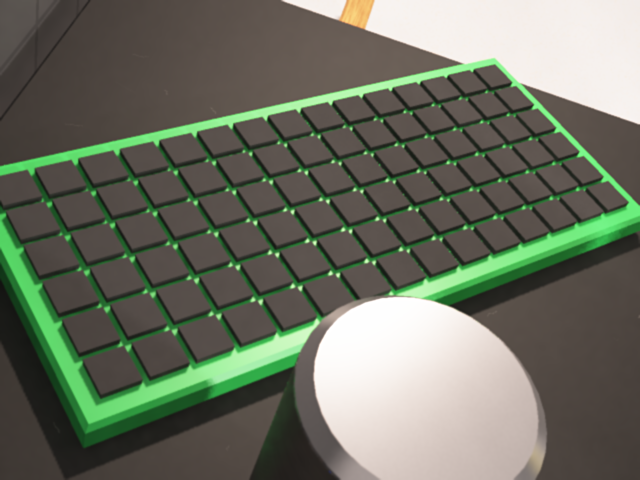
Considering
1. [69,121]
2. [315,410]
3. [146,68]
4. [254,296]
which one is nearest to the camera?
[315,410]

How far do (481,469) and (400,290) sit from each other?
181 millimetres

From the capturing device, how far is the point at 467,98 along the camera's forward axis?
50.4 centimetres

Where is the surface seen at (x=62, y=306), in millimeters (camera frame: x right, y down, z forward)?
(-95, 25, 351)

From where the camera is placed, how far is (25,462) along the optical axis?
32.5 cm

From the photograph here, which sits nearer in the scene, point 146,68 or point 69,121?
point 69,121

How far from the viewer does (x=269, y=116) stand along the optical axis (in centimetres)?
45.0

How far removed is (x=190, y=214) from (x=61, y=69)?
121mm

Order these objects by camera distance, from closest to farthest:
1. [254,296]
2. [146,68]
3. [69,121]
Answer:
[254,296]
[69,121]
[146,68]

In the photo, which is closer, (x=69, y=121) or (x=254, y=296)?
(x=254, y=296)

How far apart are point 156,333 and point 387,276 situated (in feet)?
0.339

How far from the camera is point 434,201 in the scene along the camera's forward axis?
444mm

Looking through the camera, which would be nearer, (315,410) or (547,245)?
(315,410)

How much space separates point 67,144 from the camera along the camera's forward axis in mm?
430

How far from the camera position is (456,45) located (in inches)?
72.29

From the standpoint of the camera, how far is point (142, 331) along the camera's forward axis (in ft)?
1.155

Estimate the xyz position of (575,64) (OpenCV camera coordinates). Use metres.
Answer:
(0.512, -0.352, 1.895)

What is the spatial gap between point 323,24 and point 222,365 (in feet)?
0.838

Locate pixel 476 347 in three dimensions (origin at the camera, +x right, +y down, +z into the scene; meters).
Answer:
(0.041, 0.028, 0.247)

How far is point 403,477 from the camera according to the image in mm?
216

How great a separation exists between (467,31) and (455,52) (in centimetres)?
8.6

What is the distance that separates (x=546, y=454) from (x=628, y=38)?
1803 millimetres

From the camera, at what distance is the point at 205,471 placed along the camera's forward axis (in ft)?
1.114
